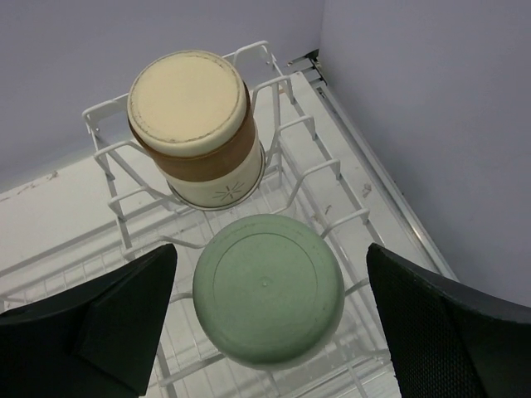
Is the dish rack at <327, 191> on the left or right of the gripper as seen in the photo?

Right.

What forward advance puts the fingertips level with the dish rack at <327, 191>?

Roughly 24.3 cm.

